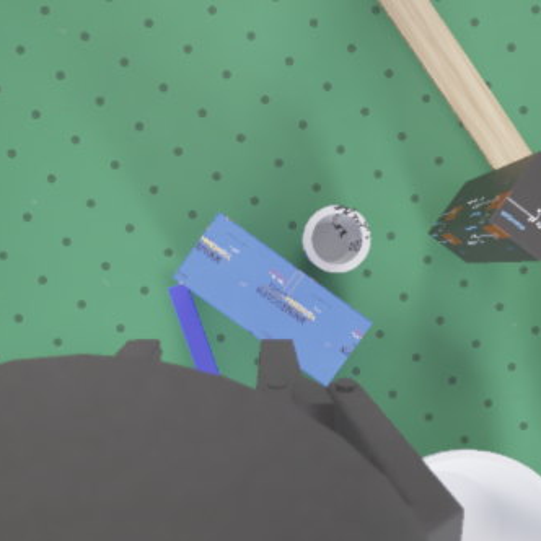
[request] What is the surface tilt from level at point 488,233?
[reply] ~90 deg.
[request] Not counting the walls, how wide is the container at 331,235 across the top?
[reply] ~0.033m.
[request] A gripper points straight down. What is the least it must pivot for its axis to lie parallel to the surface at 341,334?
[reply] ~90 deg.
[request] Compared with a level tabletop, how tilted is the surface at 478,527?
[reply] ~0 deg.
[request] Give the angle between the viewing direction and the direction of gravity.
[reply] ~1 deg.
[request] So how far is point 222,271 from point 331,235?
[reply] ~0.102m.
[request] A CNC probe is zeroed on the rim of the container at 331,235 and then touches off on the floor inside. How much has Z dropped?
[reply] ~0.037m.
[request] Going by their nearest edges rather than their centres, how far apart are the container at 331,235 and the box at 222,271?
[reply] ~0.010m.
